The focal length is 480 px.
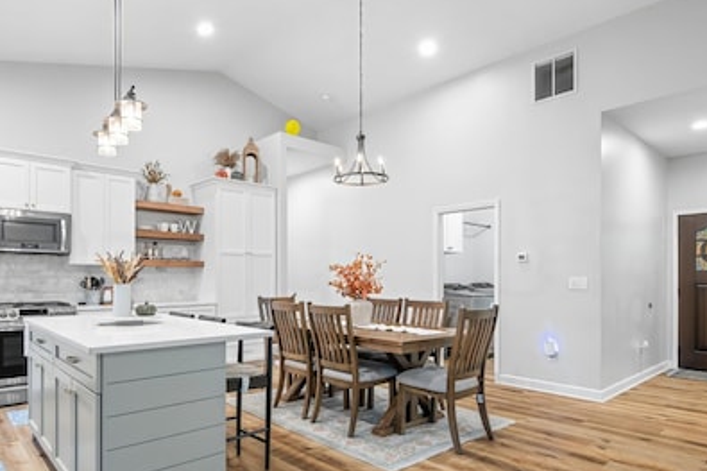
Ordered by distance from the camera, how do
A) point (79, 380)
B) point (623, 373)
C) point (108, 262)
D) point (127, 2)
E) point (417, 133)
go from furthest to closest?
1. point (417, 133)
2. point (623, 373)
3. point (127, 2)
4. point (108, 262)
5. point (79, 380)

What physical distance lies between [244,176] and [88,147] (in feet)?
6.18

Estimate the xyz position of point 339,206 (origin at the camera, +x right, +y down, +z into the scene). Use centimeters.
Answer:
(-26, -39, 733)

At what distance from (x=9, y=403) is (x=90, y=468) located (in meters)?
2.86

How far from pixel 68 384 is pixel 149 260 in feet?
10.9

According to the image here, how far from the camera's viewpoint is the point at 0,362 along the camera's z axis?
3949 millimetres

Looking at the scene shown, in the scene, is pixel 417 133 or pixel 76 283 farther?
pixel 417 133

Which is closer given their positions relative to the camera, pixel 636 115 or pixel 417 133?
pixel 636 115

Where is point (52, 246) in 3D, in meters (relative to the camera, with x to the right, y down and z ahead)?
(-2.98, 0.12, 4.49)

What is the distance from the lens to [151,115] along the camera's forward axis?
5.84m

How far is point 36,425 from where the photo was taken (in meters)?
2.89

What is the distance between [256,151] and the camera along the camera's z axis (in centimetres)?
657

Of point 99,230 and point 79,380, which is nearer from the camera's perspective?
point 79,380

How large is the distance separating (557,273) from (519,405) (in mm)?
1434

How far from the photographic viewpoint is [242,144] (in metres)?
6.73

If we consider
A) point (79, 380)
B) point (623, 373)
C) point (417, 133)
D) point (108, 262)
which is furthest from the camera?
point (417, 133)

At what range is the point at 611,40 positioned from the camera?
16.1 ft

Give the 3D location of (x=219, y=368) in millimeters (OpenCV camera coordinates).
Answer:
(-675, 665, 2277)

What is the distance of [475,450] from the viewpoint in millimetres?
3255

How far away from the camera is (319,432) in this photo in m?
3.50

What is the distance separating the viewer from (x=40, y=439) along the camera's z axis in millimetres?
2798

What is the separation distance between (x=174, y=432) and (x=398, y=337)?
1.79m

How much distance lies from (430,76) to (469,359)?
3820mm
